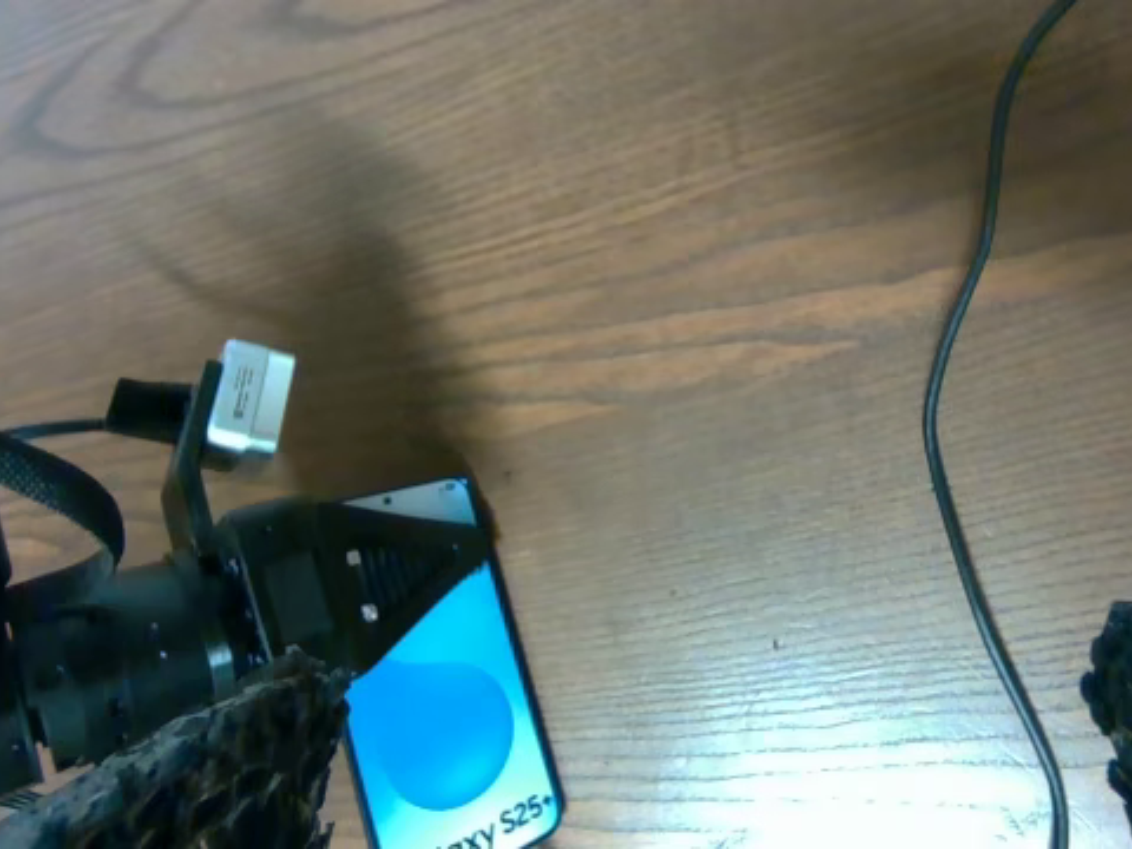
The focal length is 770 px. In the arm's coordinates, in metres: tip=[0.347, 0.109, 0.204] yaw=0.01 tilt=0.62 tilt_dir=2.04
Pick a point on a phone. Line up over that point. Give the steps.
Phone: pixel (449, 755)
Going straight down, the gripper lands at: (847, 573)
Offset right in the image ~ -0.158 m
Offset up in the image ~ -0.076 m
Image right, in the arm's axes = (cos(yaw), sin(yaw)) = (cos(0.01), sin(0.01)) = (1.000, 0.010)
Image up, in the arm's axes = (-sin(yaw), cos(yaw)) = (-0.010, 1.000)
Move = offset right * image right + offset up * image up = -0.158 * (1.000, 0.010) + (-0.076) * (-0.010, 1.000) = (-0.157, -0.078) m
Goal = tip + move = (0.347, 0.109) + (-0.157, -0.078) = (0.190, 0.031) m
Distance to move = sqrt((-0.157)**2 + (-0.078)**2) = 0.175 m
Lined up before the move (within 0.02 m)? 0.175 >= 0.02, so no
